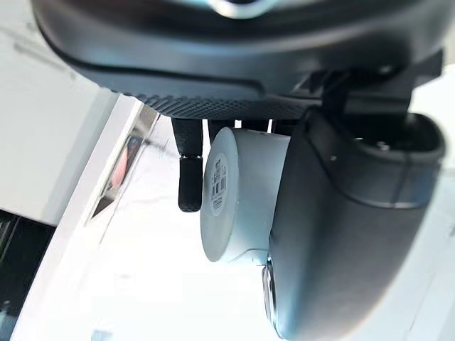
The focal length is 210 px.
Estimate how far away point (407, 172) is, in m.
0.040
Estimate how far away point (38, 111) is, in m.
0.511
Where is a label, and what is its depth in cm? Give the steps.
Location: (218, 179)
Edge pixels: (217, 215), (220, 153)
Span in the image = √((220 − 217)² + (215 − 153)²) = 62 px
Actual span ≈ 3.2 cm
Distance = focal length × actual span / span in the image = 210 × 3.2 / 62 = 10.8 cm
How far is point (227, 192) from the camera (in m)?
0.093
